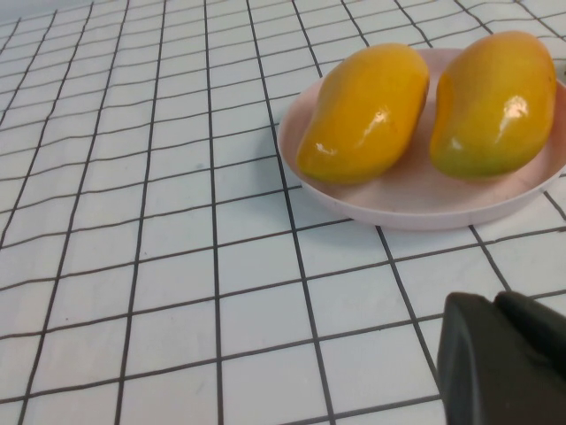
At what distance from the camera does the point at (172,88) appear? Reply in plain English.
The estimated depth of the point at (172,88) from the camera is 470 mm.
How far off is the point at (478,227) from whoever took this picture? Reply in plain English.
The point at (478,227) sits 291 mm from the camera.
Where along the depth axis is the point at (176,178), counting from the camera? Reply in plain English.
The depth at the point at (176,178) is 373 mm.
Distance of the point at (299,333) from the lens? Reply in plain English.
The depth of the point at (299,333) is 262 mm.
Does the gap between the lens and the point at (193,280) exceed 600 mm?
no
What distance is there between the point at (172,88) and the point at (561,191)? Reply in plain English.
Between the point at (172,88) and the point at (561,191), the distance is 318 mm.
